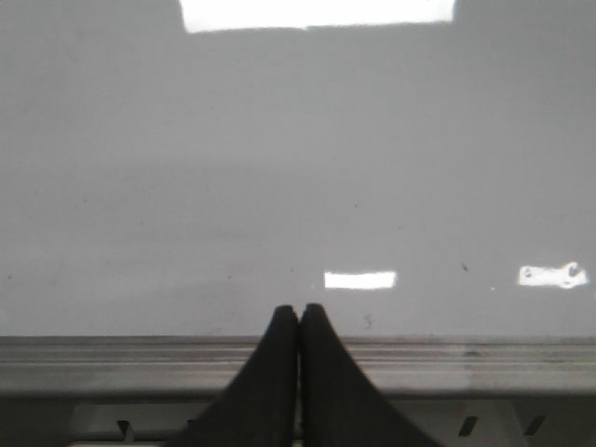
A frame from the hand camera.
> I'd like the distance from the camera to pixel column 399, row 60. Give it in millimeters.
~179 millimeters.
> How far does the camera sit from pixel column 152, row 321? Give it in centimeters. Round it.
~16 centimeters.
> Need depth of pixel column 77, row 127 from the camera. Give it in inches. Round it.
~7 inches.
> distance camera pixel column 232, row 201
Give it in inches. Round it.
~7 inches.
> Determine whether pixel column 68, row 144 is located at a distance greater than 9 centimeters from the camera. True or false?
True.
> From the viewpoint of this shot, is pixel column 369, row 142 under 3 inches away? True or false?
False.
